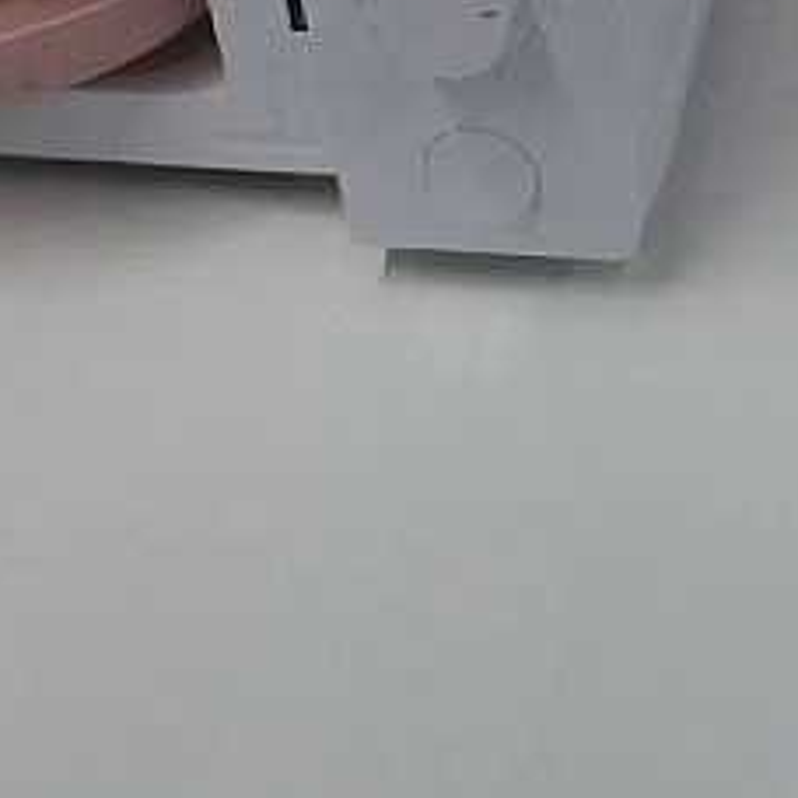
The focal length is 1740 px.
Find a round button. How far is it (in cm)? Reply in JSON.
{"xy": [484, 176], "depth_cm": 52.1}
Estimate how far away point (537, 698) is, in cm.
44.8
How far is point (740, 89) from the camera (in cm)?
61.8
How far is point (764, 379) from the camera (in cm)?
51.9
